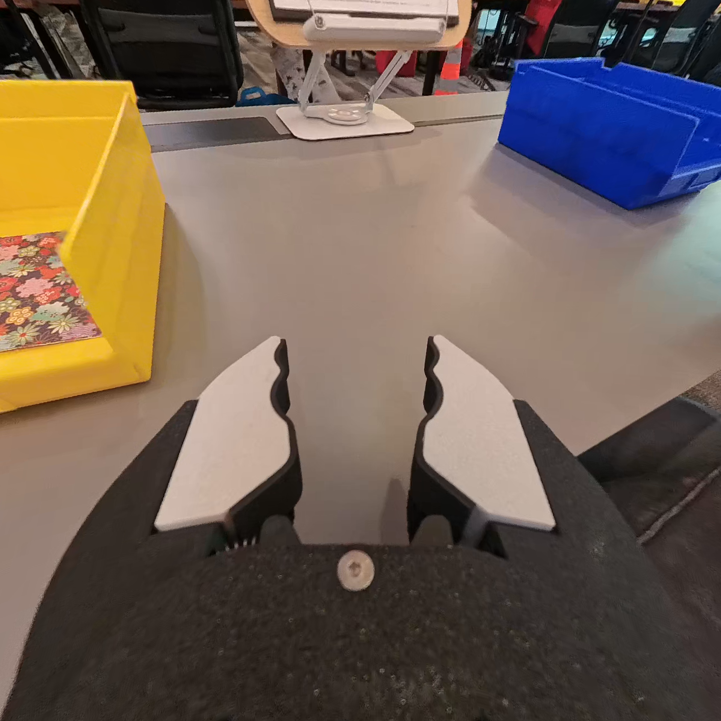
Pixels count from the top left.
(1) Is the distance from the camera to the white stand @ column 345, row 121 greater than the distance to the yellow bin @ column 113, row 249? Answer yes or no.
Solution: yes
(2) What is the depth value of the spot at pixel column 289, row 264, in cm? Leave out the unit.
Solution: 29.9
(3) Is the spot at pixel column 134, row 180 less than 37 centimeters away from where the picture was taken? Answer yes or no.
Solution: yes
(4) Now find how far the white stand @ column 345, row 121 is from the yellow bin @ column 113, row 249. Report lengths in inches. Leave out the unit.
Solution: 20.6
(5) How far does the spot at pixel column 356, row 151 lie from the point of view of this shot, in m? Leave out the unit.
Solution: 0.481
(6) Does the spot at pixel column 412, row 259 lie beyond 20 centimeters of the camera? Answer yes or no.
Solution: yes
